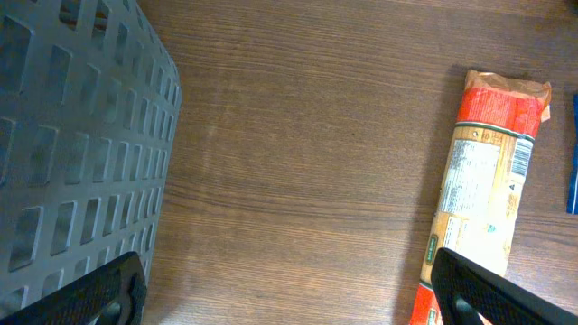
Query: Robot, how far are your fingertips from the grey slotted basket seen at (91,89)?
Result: approximately 16.6 cm
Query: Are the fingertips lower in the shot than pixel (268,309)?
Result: no
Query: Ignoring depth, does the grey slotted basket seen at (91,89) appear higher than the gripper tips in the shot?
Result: yes
